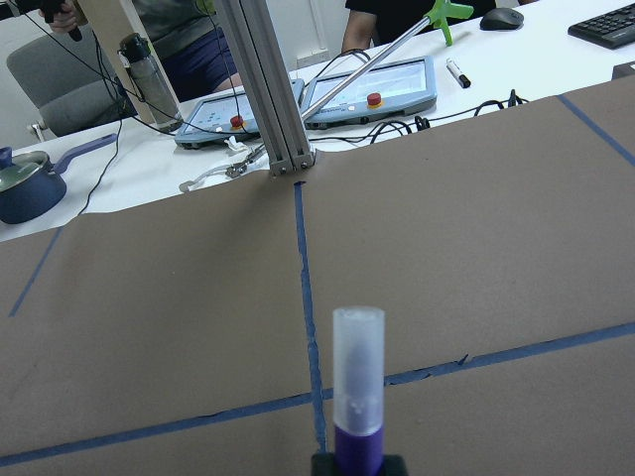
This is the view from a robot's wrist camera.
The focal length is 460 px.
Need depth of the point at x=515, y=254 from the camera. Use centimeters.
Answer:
Looks like 47.2 cm.
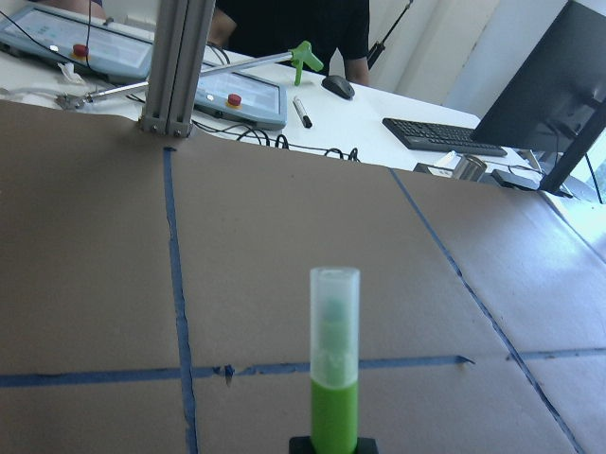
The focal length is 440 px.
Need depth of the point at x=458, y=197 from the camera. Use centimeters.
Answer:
Looks like 82.6 cm.
